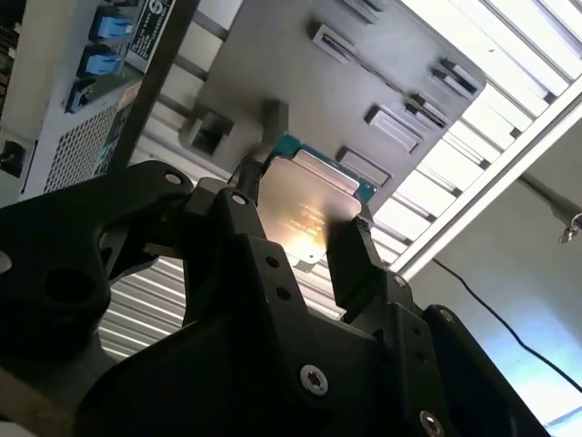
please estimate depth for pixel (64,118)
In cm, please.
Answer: 19.3 centimeters
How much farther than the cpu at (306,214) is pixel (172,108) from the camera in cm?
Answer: 19.6 centimeters
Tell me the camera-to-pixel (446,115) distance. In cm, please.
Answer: 33.7 centimeters
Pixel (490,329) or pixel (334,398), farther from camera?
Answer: pixel (490,329)
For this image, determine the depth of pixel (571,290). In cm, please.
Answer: 159.6 centimeters
